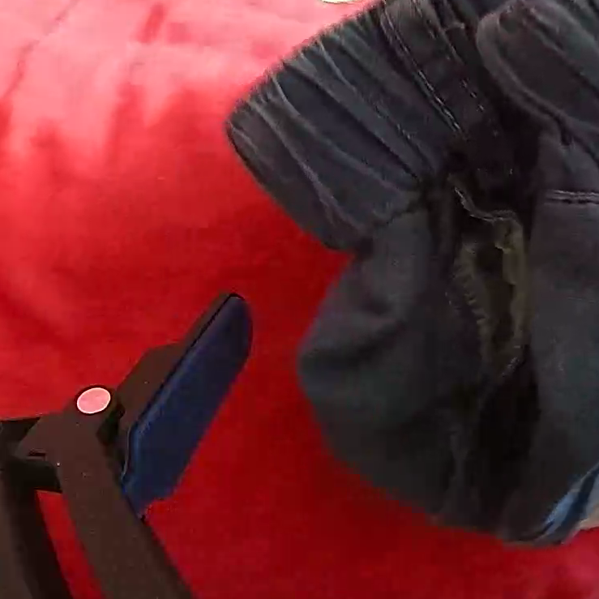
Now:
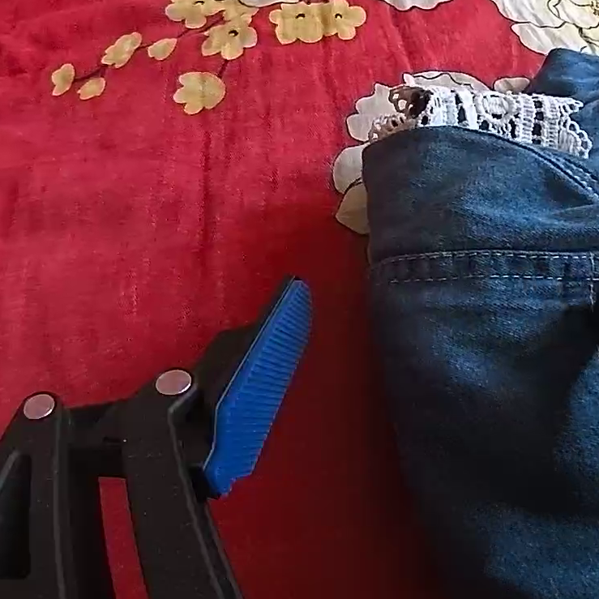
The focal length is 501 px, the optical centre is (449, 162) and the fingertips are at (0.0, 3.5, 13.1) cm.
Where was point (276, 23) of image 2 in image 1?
out of view
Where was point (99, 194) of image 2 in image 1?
[249, 32]
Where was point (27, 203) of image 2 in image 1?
[173, 21]
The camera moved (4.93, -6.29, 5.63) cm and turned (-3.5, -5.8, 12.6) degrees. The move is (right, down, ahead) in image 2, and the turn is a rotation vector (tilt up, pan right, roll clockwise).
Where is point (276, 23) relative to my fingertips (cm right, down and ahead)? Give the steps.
In image 1: out of view, so can't triangulate
Depth ≈ 21.4 cm
Right of the camera ≈ -7.9 cm
Down from the camera ≈ -6.3 cm
Offset = (right, down, depth) - fingertips = (-7.9, -6.3, 21.4) - (0.0, 3.5, 13.1) = (-7.9, -9.8, 8.3) cm
Between the fingers? no
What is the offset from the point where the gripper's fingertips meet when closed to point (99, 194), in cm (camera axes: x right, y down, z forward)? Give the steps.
In image 1: (249, 32)
Lens distortion: too large to triangulate
Depth ≈ 15.1 cm
Right of the camera ≈ -12.9 cm
Down from the camera ≈ 1.2 cm
Offset = (right, down, depth) - fingertips = (-12.9, 1.2, 15.1) - (0.0, 3.5, 13.1) = (-12.9, -2.3, 2.0) cm
Between the fingers? no
